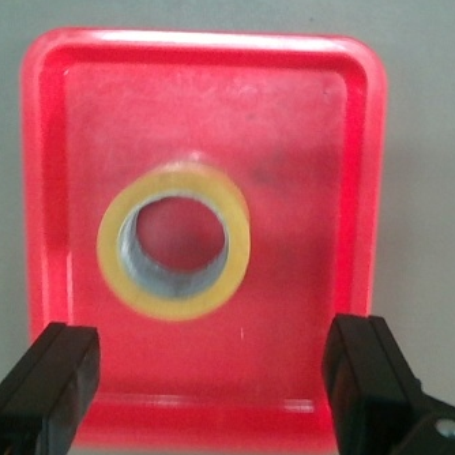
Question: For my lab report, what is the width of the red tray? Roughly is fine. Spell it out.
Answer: Twenty-seven centimetres

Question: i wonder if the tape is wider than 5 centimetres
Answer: Yes

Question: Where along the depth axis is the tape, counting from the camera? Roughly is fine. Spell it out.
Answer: Thirty-nine centimetres

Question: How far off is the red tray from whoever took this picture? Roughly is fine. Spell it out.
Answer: Forty-two centimetres

